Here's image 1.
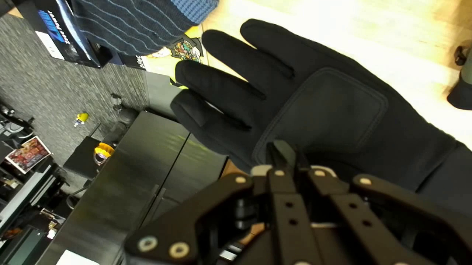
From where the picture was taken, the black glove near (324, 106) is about one hundred seventy-one millimetres away.
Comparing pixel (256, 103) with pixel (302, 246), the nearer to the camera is pixel (302, 246).
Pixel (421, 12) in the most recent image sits three hundred twenty-five millimetres from the camera.
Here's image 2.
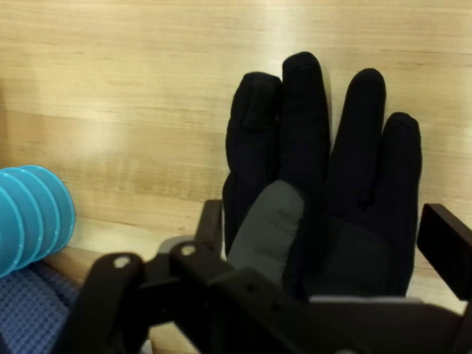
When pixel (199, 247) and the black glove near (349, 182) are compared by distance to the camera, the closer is pixel (199, 247).
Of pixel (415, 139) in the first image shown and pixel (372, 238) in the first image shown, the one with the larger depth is pixel (415, 139) in the first image shown.
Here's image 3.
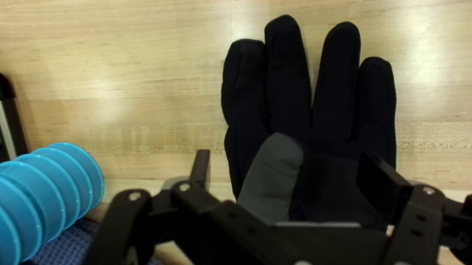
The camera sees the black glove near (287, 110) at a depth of one hundred ninety-two millimetres.
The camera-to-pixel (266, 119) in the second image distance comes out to two hundred eighteen millimetres.
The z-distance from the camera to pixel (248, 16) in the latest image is two hundred five millimetres.
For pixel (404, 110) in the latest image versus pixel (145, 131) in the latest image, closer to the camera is pixel (404, 110) in the latest image.
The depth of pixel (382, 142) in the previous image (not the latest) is two hundred three millimetres.
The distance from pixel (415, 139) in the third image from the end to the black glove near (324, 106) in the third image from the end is fifty-six millimetres.
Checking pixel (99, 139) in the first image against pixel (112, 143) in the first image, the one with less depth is pixel (112, 143) in the first image.
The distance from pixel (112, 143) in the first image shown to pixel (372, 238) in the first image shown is two thousand eight hundred eighty millimetres.
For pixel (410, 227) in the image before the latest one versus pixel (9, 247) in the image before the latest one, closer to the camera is pixel (410, 227) in the image before the latest one.
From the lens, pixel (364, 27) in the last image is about one hundred ninety-two millimetres away.
